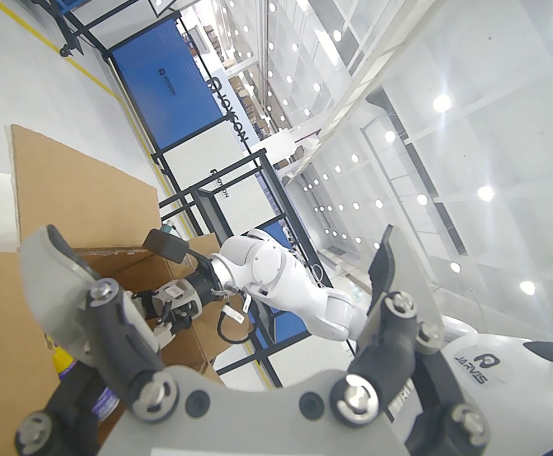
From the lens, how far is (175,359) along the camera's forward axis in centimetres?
48.9

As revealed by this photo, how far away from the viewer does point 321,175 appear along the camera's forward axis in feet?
23.828

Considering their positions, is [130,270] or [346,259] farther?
[346,259]

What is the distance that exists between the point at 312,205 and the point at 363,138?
81.87 inches

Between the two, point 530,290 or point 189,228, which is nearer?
point 189,228

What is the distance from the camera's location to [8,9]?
150.6 cm

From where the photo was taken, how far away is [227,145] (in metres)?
3.179

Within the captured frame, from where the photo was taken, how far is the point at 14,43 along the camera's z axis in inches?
57.87

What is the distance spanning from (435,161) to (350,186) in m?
2.116

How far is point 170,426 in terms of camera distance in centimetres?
5.5

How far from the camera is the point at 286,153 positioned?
257.54 inches

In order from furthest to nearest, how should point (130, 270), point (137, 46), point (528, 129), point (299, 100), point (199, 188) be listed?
point (299, 100)
point (528, 129)
point (137, 46)
point (199, 188)
point (130, 270)

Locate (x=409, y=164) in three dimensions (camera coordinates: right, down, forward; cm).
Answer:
(290.8, -140.1, 596.6)

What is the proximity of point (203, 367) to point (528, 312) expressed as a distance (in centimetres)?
699.1

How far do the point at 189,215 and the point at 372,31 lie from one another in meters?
4.679

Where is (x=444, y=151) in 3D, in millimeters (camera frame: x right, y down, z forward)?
(3253, -1485, 5259)

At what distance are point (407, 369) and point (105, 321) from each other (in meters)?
0.082

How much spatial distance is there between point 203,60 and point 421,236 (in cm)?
601.3

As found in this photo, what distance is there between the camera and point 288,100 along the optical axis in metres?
6.697

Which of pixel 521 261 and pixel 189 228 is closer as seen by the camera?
pixel 189 228

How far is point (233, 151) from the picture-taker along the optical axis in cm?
318.9

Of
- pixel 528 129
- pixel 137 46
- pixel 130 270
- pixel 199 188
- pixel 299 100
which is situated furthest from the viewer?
pixel 299 100

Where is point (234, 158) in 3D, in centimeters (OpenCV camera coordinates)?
(-51.5, -83.7, 319.7)
